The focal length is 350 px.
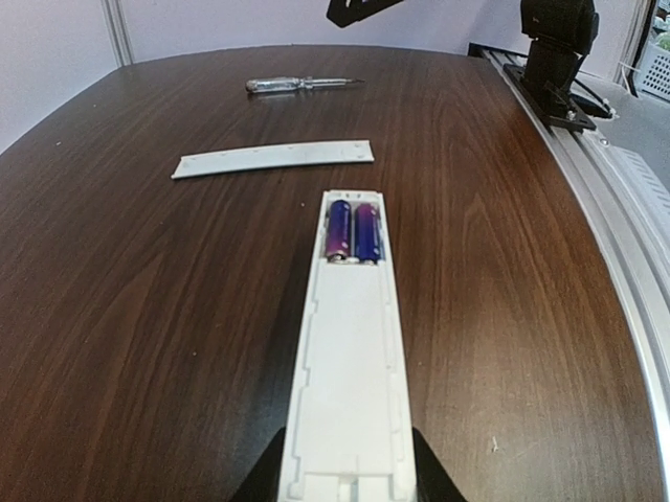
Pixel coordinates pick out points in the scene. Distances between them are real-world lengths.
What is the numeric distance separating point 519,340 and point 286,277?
118mm

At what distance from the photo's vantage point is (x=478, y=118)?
12.12 inches

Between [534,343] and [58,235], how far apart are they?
0.314m

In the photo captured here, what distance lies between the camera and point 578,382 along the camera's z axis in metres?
0.133

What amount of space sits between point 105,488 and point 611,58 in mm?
836

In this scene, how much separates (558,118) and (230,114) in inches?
13.21

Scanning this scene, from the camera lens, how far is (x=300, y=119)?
29.9cm

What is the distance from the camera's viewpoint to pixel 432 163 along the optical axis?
0.248m

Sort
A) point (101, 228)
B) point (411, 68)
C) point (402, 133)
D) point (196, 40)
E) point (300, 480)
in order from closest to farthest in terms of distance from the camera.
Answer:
point (300, 480), point (101, 228), point (402, 133), point (411, 68), point (196, 40)

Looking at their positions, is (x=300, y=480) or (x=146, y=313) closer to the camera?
(x=300, y=480)

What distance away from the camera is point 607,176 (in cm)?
24.8

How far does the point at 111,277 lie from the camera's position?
17.6 cm

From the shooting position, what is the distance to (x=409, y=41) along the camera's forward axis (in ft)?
1.723

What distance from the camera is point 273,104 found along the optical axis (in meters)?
0.326

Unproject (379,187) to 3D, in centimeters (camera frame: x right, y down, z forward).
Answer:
(2.3, -4.8, 22.7)

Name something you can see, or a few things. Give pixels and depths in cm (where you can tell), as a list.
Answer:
- thin white cover strip (275, 159): 24.8 cm
- clear-handled screwdriver (299, 84)

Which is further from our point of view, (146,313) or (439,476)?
(146,313)

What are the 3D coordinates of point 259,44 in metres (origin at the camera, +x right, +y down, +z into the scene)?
(-0.158, -0.404, 0.560)
